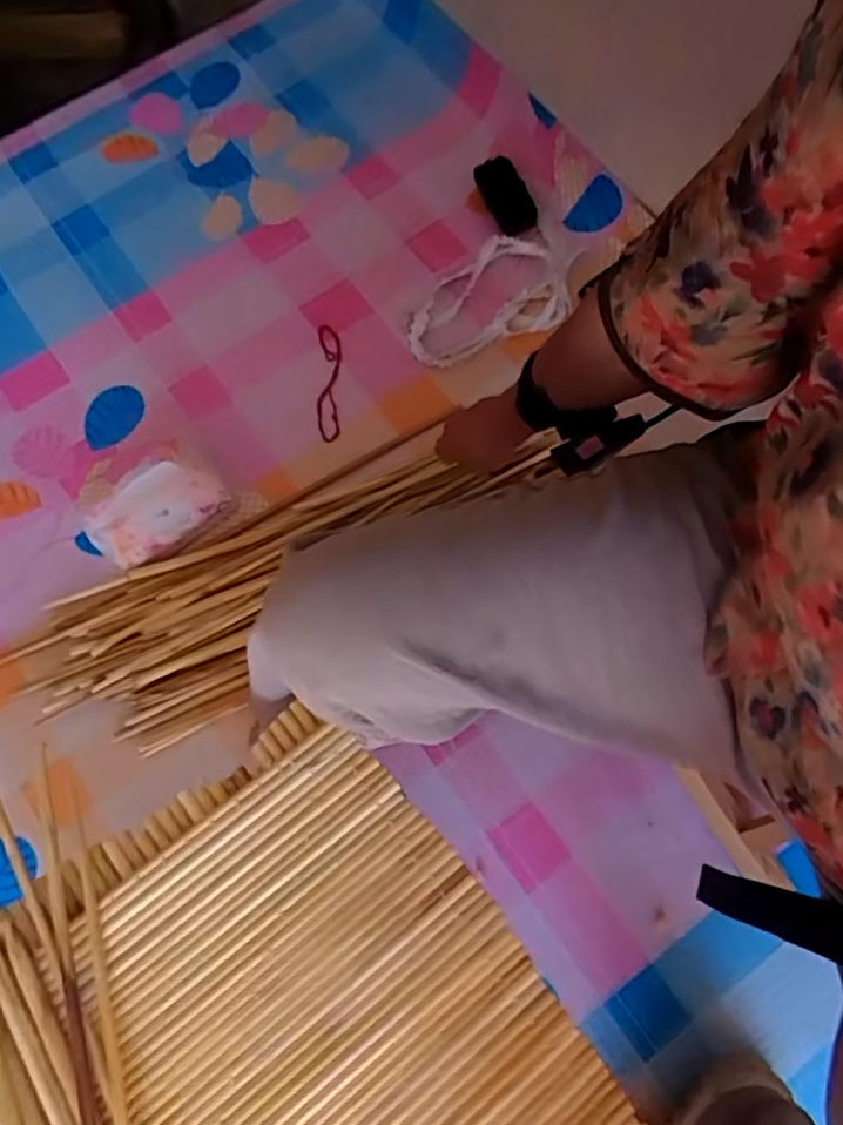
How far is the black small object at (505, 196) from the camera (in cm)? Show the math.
Edge pixels: (487, 159), (525, 233)
Actual size ≈ 10.7 cm
Size in pixels = √((525 − 487)² + (233 − 159)²) = 83 px
Focal length ≈ 720 px
Distance = focal length × actual size / size in pixels = 720 × 10.7 / 83 = 92.8 cm
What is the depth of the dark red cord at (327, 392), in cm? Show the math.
Edge pixels: (330, 325), (327, 444)
Actual size ≈ 15.0 cm
Size in pixels = √((330 − 327)² + (444 − 325)²) = 119 px
Distance = focal length × actual size / size in pixels = 720 × 15.0 / 119 = 90.8 cm
